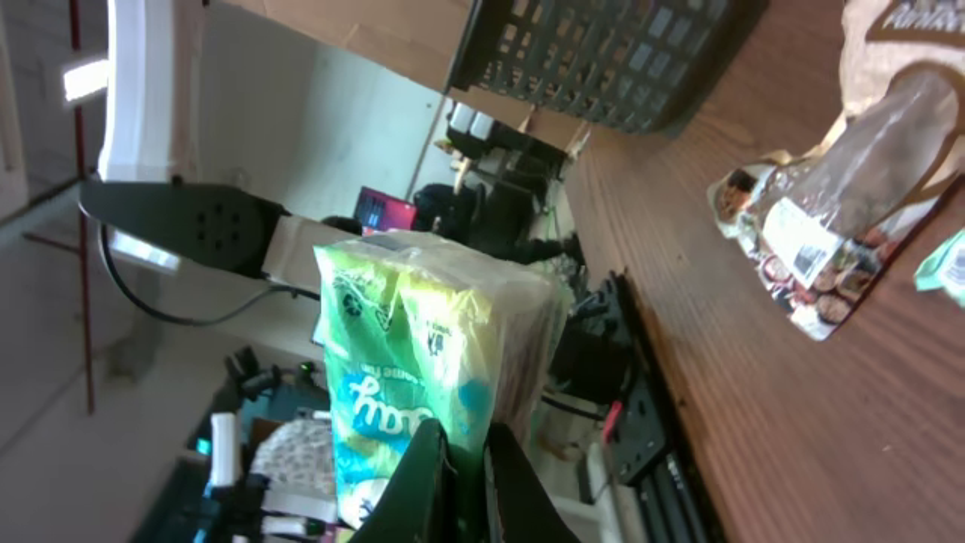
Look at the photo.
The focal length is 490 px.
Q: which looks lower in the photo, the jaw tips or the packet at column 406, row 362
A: The jaw tips.
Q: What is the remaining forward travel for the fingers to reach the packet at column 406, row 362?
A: About 1.0 centimetres.
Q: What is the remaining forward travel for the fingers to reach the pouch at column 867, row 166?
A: About 19.7 centimetres.
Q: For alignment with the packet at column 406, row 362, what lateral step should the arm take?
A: 1.4 centimetres left.
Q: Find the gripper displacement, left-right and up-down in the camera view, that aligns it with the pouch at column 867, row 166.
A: 21.4 centimetres right; 1.2 centimetres up.
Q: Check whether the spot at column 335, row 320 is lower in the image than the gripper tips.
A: No.
